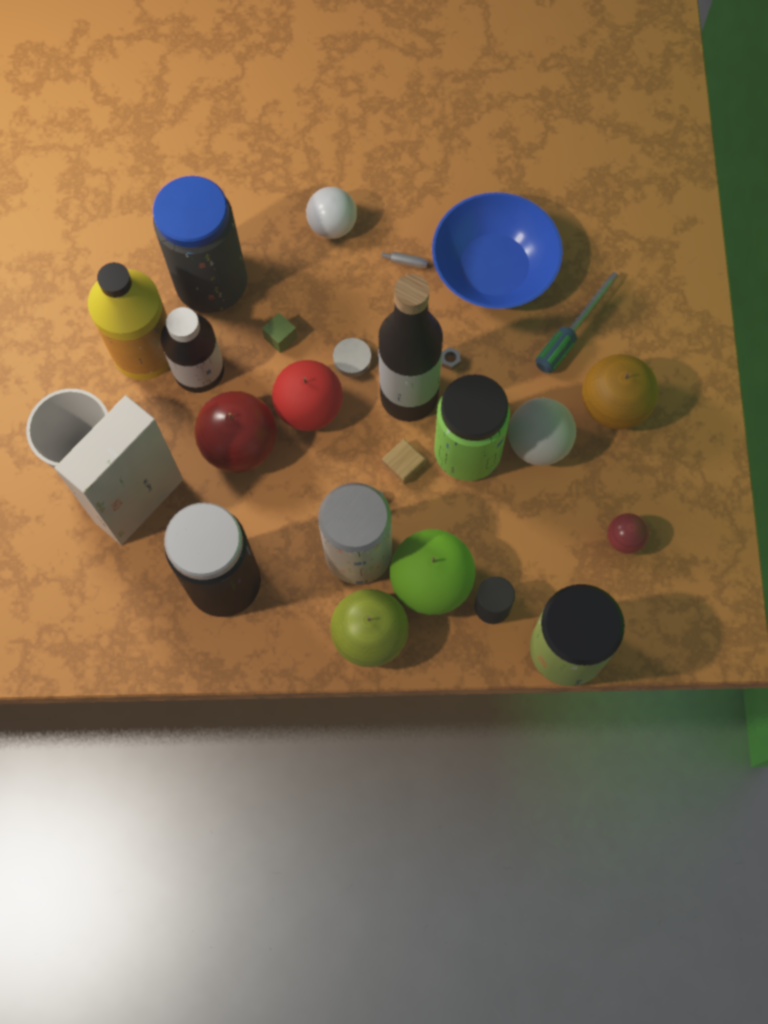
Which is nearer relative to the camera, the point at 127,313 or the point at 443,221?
the point at 127,313

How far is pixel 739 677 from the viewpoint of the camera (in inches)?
49.04

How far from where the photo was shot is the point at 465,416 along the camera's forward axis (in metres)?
1.196

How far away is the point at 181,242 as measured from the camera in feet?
4.029

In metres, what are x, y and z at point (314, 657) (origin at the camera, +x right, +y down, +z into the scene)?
(-0.067, 0.140, 1.255)

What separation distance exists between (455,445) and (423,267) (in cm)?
25.0

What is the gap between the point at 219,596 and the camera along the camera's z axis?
1.187 metres

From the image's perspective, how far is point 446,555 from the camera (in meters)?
1.209

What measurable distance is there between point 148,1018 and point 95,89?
118.5 cm

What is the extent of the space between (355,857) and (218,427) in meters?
0.798

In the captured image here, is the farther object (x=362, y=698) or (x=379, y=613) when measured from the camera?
(x=362, y=698)

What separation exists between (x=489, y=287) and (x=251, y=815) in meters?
0.855

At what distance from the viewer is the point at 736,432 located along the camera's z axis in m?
1.321

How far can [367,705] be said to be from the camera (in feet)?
6.136

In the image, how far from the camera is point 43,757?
1852 mm

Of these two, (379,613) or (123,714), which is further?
(123,714)

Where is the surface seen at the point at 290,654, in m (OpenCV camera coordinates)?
(-0.090, 0.137, 1.256)
